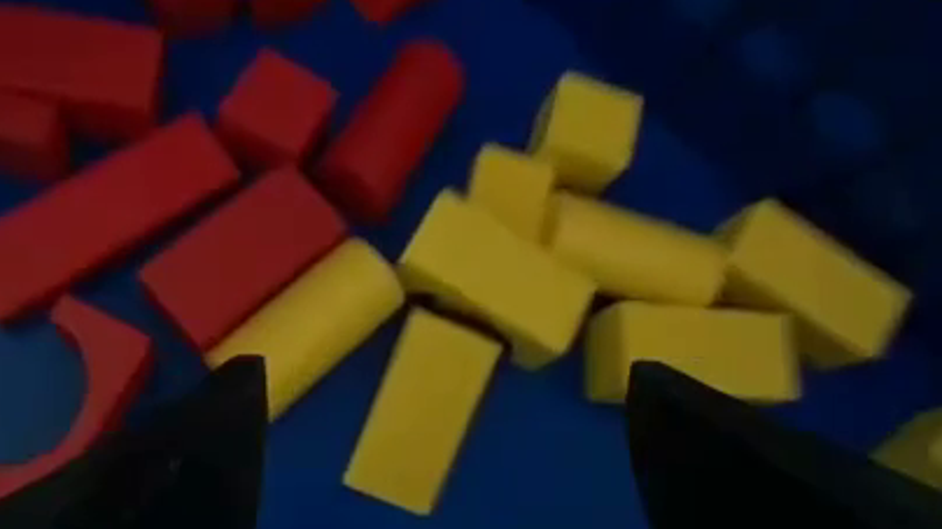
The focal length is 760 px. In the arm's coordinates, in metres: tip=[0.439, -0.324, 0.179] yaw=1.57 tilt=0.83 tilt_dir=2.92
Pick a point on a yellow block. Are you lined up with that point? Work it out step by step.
Yellow block: at (425, 406)
Going straight down, the gripper lands at: (299, 506)
Error right in the picture ≈ 0.036 m
Error up in the picture ≈ 0.029 m
Picture right, in the arm's axes = (cos(yaw), sin(yaw)) = (cos(1.57), sin(1.57)) = (0.001, 1.000)
Picture up, in the arm's axes = (-sin(yaw), cos(yaw)) = (-1.000, 0.001)
Move = error right × picture right + error up × picture up = 0.036 × (0.001, 1.000) + 0.029 × (-1.000, 0.001) = (-0.029, 0.036) m
New position = tip + move = (0.439, -0.324) + (-0.029, 0.036) = (0.410, -0.288) m
Distance to move = √((-0.029)² + 0.036²) = 0.046 m
Lined up (within 0.02 m)? 0.046 ≥ 0.02, so no
